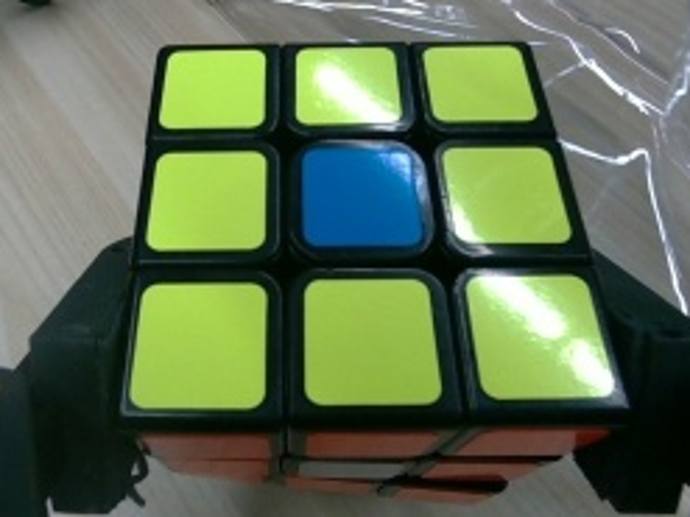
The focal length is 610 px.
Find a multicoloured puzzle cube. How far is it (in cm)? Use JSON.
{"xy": [370, 356], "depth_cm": 5.9}
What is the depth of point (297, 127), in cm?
7.2
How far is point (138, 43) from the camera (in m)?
0.212
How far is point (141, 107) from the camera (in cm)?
19.5
